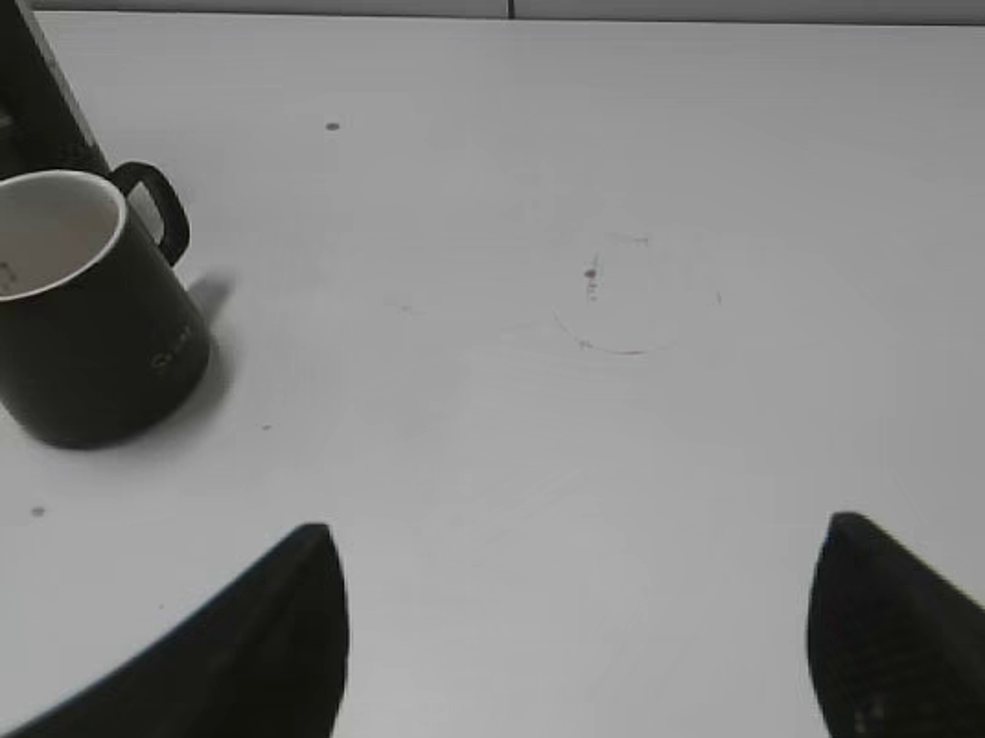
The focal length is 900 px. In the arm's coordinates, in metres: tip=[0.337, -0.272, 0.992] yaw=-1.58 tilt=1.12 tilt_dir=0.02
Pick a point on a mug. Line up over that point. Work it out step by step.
Mug: pixel (104, 337)
Going straight down, the gripper lands: below the image
Error right in the image ~ -0.195 m
Error up in the image ~ 0.197 m
Image right, in the arm's axes = (cos(yaw), sin(yaw)) = (cos(-1.58), sin(-1.58)) = (-0.009, -1.000)
Image up, in the arm's axes = (-sin(yaw), cos(yaw)) = (1.000, -0.009)
Move = error right * image right + error up * image up = -0.195 * (-0.009, -1.000) + 0.197 * (1.000, -0.009) = (0.199, 0.193) m
Goal = tip + move = (0.337, -0.272) + (0.199, 0.193) = (0.536, -0.079) m
Distance to move = sqrt(0.199**2 + 0.193**2) = 0.277 m
Already lined up (within 0.02 m)? 0.277 >= 0.02, so no
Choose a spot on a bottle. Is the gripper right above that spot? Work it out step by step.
Bottle: pixel (46, 133)
Going straight down, the gripper lands: below the image
Error right in the image ~ -0.263 m
Error up in the image ~ 0.332 m
Image right, in the arm's axes = (cos(yaw), sin(yaw)) = (cos(-1.58), sin(-1.58)) = (-0.009, -1.000)
Image up, in the arm's axes = (-sin(yaw), cos(yaw)) = (1.000, -0.009)
Move = error right * image right + error up * image up = -0.263 * (-0.009, -1.000) + 0.332 * (1.000, -0.009) = (0.334, 0.260) m
Goal = tip + move = (0.337, -0.272) + (0.334, 0.260) = (0.671, -0.012) m
Distance to move = sqrt(0.334**2 + 0.260**2) = 0.423 m
Lined up (within 0.02 m)? 0.423 >= 0.02, so no
